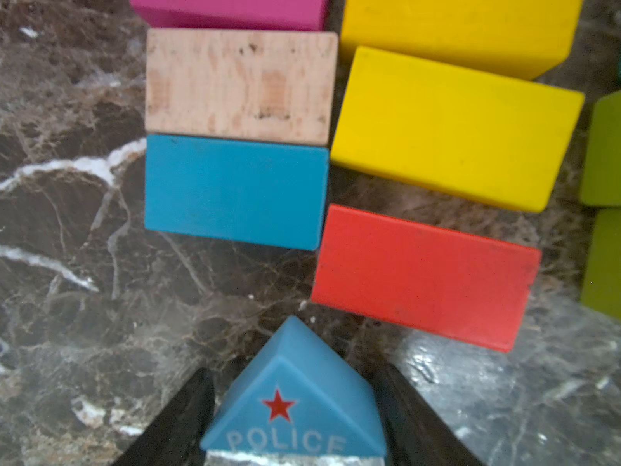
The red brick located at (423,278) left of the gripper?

nope

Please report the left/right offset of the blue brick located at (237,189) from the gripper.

My estimate is 2 cm left.

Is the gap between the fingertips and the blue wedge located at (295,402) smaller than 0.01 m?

nope

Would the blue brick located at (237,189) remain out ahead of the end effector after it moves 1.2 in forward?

nope

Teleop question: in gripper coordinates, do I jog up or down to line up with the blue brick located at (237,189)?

It's up in the gripper's frame.

